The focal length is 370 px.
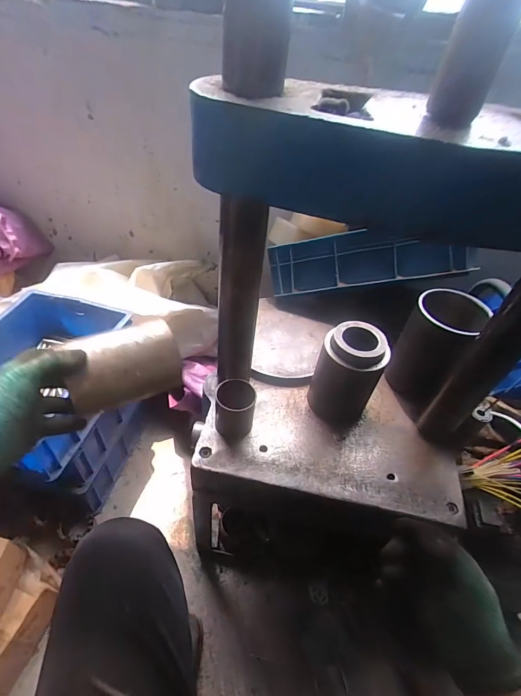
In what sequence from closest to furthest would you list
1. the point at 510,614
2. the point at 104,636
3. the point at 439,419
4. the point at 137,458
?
the point at 104,636 < the point at 439,419 < the point at 510,614 < the point at 137,458

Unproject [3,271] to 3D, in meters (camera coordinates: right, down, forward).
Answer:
(-0.742, -0.212, 1.051)

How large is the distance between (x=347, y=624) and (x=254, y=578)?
23.3 centimetres

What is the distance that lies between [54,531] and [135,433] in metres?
0.33

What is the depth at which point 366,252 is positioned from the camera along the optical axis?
0.81 metres

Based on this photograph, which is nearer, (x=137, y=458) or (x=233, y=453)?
(x=233, y=453)

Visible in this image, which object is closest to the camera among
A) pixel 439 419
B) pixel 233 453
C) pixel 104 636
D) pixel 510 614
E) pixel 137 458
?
pixel 104 636

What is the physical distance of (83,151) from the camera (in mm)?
1070

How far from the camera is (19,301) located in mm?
883

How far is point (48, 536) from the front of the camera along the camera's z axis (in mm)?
834

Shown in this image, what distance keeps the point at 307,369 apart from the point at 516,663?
524 mm

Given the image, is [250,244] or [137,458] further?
[137,458]

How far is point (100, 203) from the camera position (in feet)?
3.80

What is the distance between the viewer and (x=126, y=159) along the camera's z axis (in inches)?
41.54

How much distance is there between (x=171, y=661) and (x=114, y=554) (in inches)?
5.86

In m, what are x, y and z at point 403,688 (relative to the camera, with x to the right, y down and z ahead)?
(0.297, 0.712, 0.709)

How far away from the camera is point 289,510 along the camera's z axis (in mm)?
876

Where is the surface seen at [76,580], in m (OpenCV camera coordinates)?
(-0.238, 0.301, 0.436)

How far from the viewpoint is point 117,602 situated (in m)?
0.42

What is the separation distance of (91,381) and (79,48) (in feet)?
3.07

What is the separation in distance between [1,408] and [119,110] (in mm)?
941

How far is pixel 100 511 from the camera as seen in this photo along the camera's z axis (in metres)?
0.93
